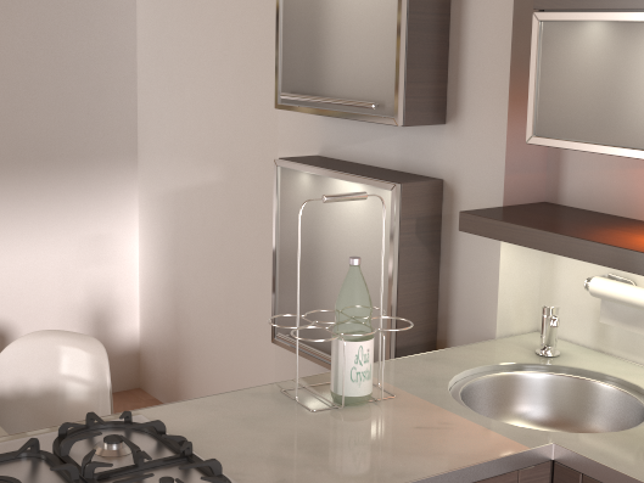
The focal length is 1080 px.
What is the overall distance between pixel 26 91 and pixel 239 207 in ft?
3.65

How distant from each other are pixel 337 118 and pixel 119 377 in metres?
2.20

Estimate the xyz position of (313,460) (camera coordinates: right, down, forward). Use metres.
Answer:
(-0.02, 0.41, 2.05)

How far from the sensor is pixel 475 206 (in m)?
2.89

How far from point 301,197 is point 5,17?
186 cm

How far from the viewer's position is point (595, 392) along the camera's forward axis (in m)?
2.62

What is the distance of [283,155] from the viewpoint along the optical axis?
3.61 m

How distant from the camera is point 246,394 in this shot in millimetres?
2394

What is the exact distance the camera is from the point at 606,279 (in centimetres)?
266

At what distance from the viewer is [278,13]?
3.25 meters

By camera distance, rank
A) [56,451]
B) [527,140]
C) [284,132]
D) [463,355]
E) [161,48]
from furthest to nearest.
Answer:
[161,48] → [284,132] → [463,355] → [527,140] → [56,451]

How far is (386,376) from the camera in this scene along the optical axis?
2.55m

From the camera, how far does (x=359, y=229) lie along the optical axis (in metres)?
3.04

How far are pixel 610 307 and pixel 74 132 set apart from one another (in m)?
2.73

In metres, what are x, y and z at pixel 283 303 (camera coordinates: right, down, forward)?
(-0.12, 0.19, 3.41)

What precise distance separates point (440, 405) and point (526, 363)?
1.32 feet

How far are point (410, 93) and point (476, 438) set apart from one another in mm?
1029

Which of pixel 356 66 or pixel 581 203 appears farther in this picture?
pixel 356 66

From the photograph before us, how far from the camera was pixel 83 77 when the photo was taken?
4.64 metres

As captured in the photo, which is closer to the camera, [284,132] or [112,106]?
[284,132]

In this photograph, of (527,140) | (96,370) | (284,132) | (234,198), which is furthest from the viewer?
(234,198)

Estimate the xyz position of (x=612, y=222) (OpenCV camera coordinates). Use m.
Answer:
(0.69, -0.05, 2.62)

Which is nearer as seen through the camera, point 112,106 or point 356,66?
point 356,66
